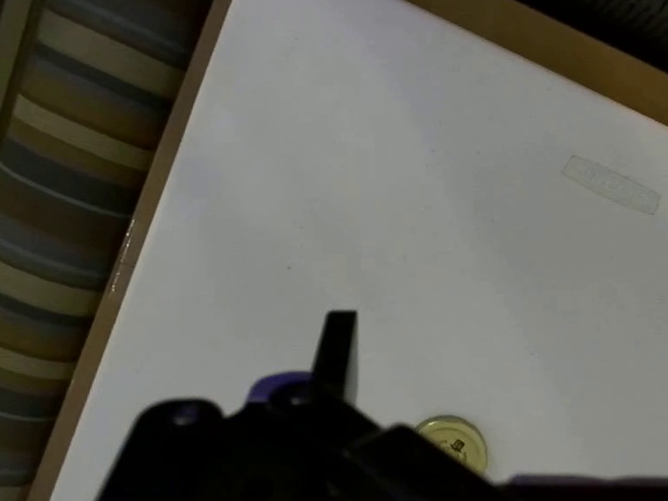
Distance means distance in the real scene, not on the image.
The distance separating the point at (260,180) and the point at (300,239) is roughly 51 mm.
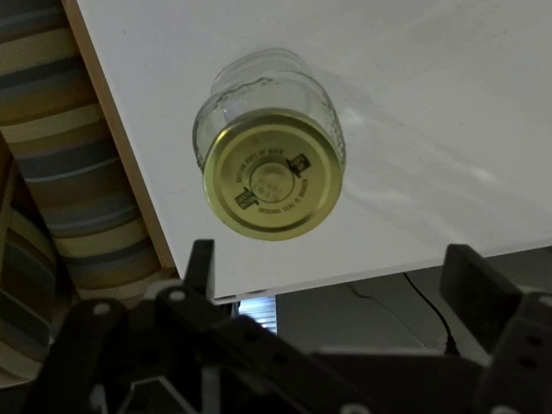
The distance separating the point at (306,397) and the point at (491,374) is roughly 37 mm.
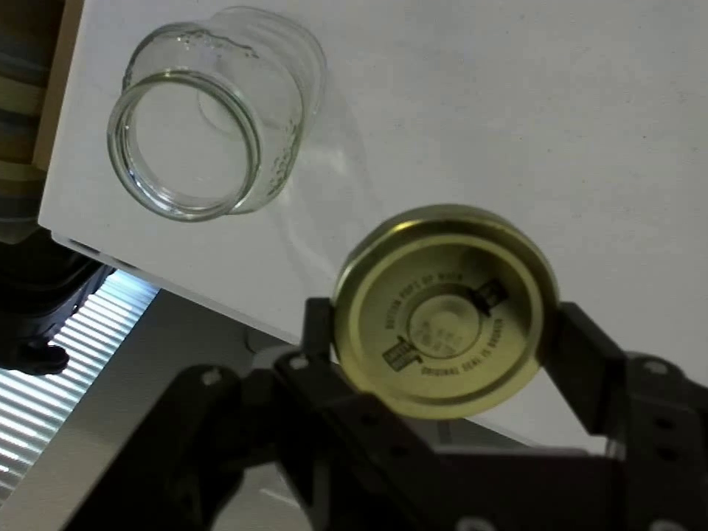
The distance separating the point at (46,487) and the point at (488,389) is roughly 745 mm.
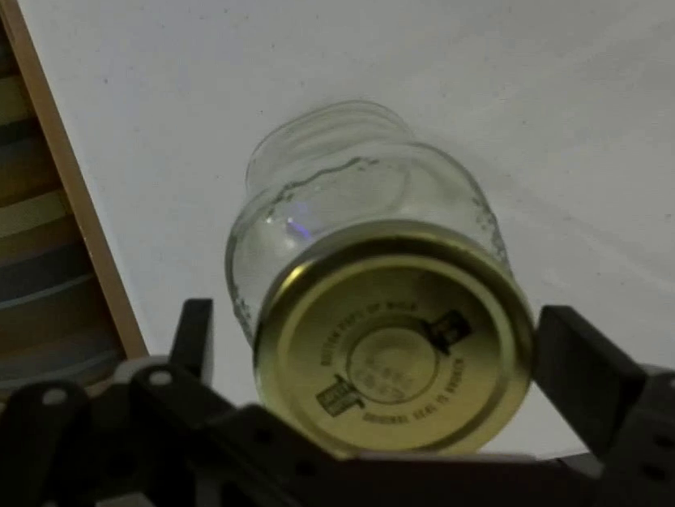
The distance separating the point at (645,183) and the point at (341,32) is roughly 168 mm.
